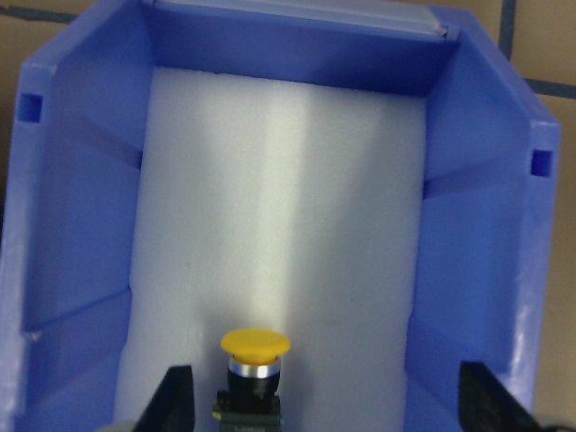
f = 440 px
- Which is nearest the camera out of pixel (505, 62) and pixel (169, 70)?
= pixel (505, 62)
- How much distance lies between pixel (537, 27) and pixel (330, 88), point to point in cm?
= 16.6
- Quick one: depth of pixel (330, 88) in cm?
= 27.4
